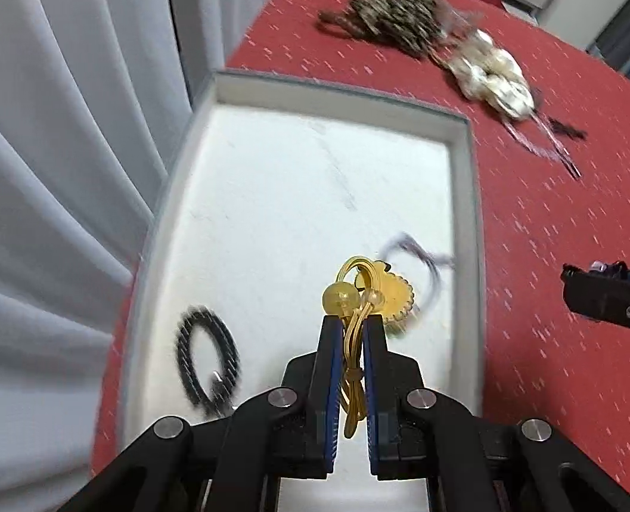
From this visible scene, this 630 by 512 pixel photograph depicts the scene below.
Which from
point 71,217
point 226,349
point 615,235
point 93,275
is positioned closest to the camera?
point 226,349

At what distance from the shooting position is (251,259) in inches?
9.50

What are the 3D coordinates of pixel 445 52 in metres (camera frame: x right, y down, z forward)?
(0.136, -0.217, 0.333)

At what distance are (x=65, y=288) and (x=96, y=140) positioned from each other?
7.75 inches

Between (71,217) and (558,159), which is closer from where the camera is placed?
(558,159)

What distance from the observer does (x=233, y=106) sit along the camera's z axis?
278 mm

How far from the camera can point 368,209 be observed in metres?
0.260

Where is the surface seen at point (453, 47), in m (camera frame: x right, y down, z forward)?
(0.150, -0.230, 0.339)

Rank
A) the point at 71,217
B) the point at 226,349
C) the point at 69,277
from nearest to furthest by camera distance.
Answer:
the point at 226,349 < the point at 71,217 < the point at 69,277

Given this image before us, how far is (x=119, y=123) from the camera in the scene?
1.296ft

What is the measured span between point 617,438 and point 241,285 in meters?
0.355

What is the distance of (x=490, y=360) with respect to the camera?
238 mm

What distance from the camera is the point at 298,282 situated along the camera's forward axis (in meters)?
0.239

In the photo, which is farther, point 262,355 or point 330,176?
point 330,176

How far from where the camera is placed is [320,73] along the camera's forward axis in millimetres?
304

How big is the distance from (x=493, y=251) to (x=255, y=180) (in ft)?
0.624

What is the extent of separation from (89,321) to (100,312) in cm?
2.5

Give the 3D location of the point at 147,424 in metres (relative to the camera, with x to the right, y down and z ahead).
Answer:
(-0.109, 0.108, 0.202)

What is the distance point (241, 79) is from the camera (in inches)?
10.04

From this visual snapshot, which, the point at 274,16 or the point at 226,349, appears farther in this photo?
the point at 274,16

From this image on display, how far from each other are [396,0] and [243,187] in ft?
0.846

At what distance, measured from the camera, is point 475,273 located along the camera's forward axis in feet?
0.741

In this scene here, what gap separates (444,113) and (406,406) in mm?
252
